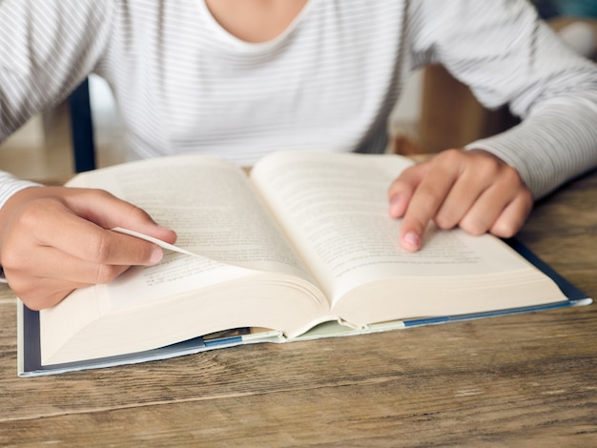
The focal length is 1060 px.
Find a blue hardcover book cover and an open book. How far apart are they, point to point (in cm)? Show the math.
Blue hardcover book cover: pixel (266, 335), depth ≈ 59.1 cm
Open book: pixel (275, 262), depth ≈ 59.6 cm
Difference in the image plane ≈ 4.1 cm
Depth difference = 59.6 − 59.1 = 0.5 cm
Straight-line distance = √(difference in the image plane² + depth difference²) = √(4.1² + 0.5²) = 4.1 cm
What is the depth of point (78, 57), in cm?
85.5
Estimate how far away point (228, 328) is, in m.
0.585
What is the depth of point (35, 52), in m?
0.810
